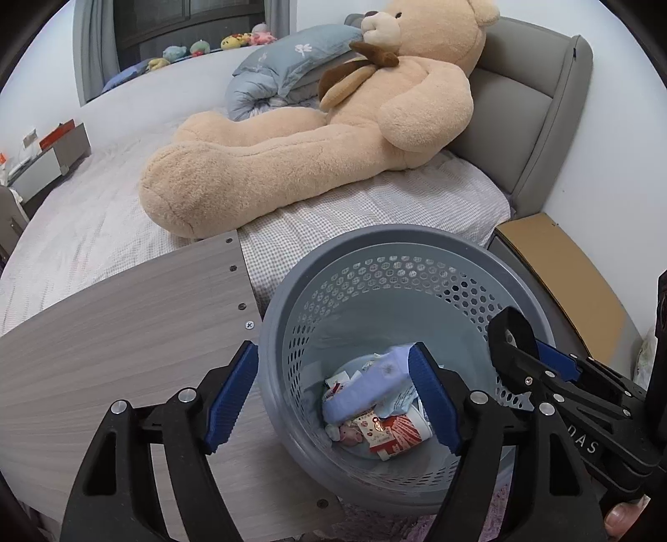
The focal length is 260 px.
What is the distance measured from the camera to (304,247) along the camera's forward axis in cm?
43.2

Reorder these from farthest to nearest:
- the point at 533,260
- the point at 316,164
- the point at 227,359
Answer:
the point at 533,260, the point at 316,164, the point at 227,359

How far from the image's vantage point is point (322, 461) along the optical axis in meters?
0.124

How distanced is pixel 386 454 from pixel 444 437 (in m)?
0.294

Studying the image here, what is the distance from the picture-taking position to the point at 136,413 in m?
0.062

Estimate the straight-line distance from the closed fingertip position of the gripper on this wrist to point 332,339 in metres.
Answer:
0.197

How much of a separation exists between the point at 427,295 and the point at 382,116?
1.164 ft

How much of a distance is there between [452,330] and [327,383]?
20.5 centimetres

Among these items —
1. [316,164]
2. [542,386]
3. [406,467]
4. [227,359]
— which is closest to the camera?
[542,386]

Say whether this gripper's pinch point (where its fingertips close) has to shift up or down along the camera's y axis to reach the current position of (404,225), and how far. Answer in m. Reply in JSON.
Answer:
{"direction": "up", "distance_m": 0.092}

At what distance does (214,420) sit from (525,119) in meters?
0.868

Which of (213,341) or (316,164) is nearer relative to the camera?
(213,341)

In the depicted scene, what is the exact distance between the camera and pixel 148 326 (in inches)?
8.01

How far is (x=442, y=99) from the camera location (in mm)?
386

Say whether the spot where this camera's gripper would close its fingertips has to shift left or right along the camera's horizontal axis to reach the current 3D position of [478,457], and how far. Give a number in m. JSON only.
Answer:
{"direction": "right", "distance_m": 0.039}

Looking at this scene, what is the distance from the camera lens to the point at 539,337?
182 millimetres

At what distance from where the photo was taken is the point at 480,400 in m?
0.070

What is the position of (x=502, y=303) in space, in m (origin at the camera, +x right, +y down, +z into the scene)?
(0.185, 0.026, 0.237)

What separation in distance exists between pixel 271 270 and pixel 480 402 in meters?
0.373

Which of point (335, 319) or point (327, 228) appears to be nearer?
point (335, 319)

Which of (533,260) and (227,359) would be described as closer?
(227,359)

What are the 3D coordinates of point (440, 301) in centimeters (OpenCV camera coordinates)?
(13.6, 2.9, 30.9)

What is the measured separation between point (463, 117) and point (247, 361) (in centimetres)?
56.9

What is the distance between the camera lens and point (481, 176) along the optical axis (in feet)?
2.136

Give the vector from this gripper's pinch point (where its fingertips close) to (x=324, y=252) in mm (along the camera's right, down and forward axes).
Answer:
(-8, -59, 102)

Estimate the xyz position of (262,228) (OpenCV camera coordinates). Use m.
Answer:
(-0.134, -0.094, 0.455)

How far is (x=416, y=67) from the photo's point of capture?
1.520 ft
